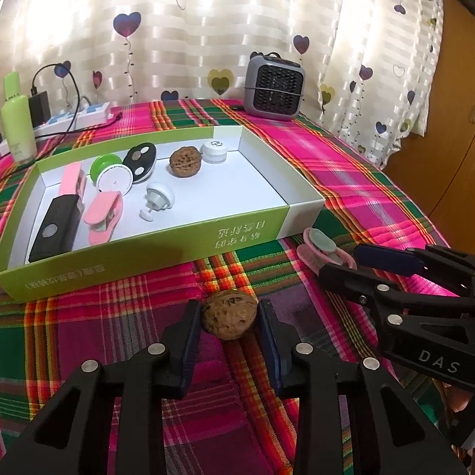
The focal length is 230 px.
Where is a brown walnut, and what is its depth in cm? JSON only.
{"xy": [229, 318], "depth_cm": 10.4}
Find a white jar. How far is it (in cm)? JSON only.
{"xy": [214, 150], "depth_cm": 21.8}
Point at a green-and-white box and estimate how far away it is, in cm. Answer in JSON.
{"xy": [156, 252], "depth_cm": 12.6}
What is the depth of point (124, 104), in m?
0.41
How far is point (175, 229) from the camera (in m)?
0.12
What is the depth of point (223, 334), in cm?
10.5
